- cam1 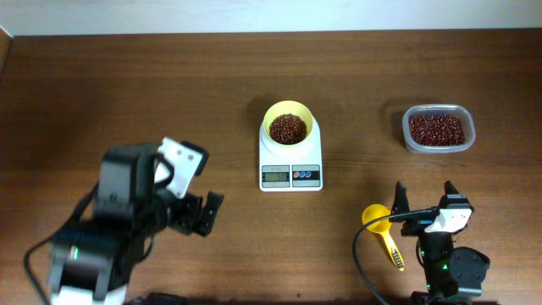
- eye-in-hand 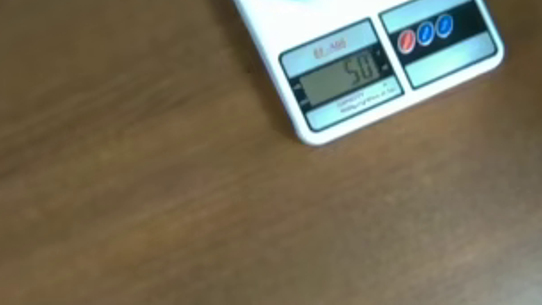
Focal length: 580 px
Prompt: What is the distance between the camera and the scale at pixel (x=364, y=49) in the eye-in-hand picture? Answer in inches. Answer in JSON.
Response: {"value_in": 14.9}

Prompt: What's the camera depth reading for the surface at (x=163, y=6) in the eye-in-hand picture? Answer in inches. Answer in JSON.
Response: {"value_in": 15.5}

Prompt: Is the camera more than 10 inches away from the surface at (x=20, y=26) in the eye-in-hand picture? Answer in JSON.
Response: {"value": true}

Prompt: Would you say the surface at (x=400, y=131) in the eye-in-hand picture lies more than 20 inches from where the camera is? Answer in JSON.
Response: {"value": false}

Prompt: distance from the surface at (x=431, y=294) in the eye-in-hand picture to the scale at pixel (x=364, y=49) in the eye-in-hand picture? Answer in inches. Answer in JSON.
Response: {"value_in": 6.4}

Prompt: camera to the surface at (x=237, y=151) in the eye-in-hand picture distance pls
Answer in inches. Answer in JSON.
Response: {"value_in": 14.7}

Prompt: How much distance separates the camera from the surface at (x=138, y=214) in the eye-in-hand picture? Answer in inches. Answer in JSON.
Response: {"value_in": 14.1}

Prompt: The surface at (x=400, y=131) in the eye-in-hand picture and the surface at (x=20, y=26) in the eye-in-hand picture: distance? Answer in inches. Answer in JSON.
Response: {"value_in": 10.3}

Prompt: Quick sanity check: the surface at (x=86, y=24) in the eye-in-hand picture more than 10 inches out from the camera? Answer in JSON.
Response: {"value": true}

